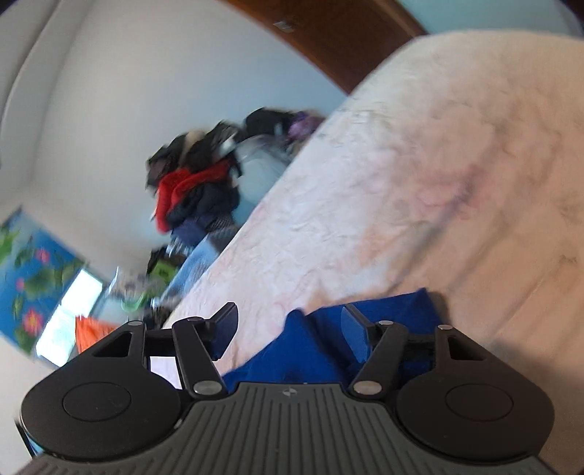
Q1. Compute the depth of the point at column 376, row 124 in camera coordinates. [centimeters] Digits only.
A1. 30.6

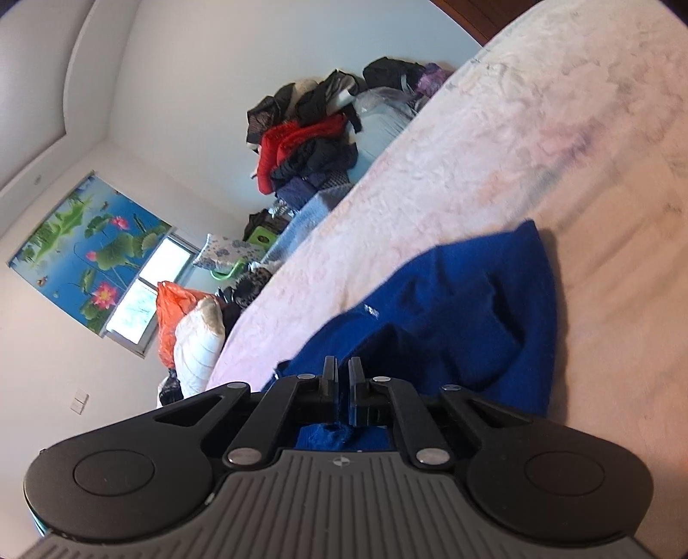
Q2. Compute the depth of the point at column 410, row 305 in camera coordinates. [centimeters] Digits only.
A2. 25.3

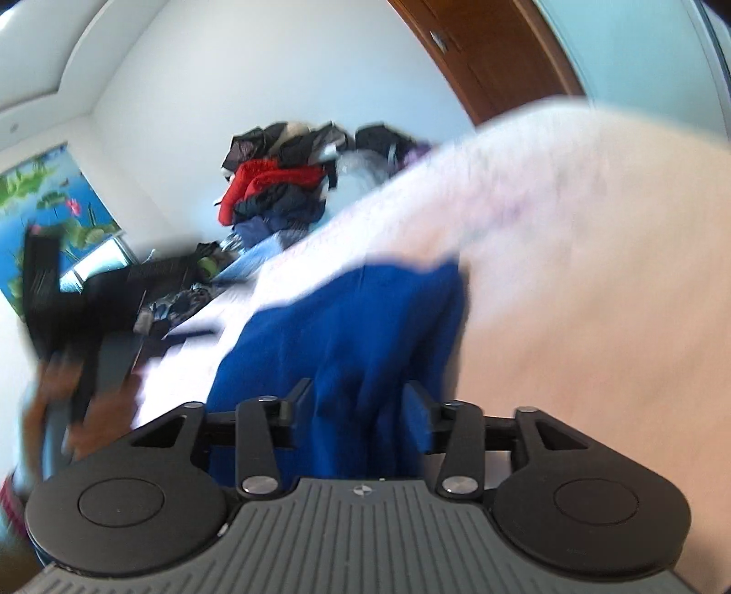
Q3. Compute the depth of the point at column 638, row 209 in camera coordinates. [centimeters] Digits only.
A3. 16.7

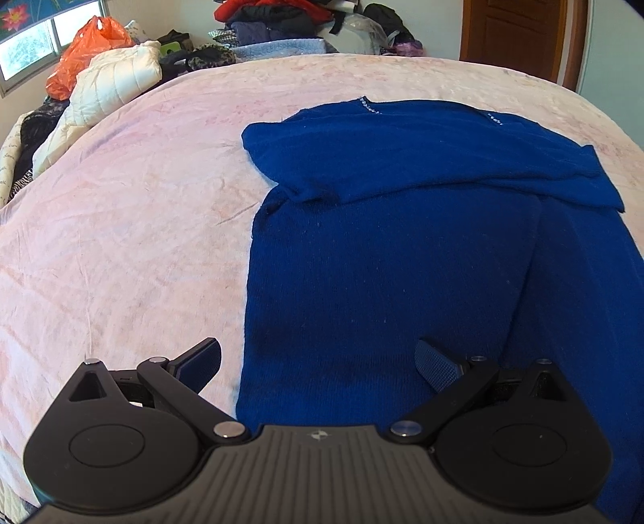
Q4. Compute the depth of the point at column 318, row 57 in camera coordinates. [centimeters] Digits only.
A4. 60.8

